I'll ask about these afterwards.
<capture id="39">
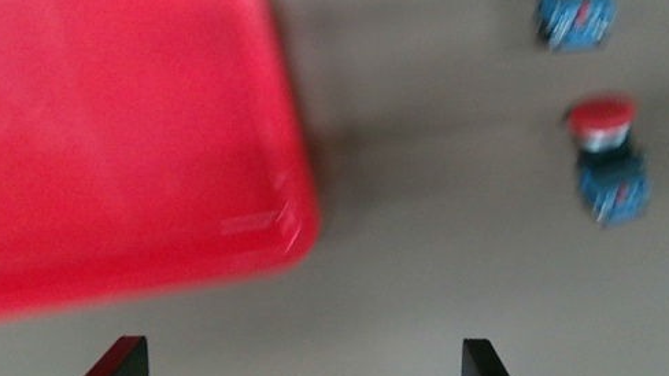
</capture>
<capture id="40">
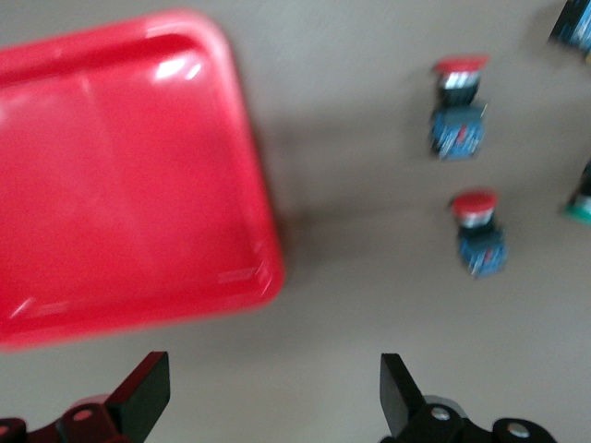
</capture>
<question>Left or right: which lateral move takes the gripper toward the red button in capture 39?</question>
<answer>Right</answer>
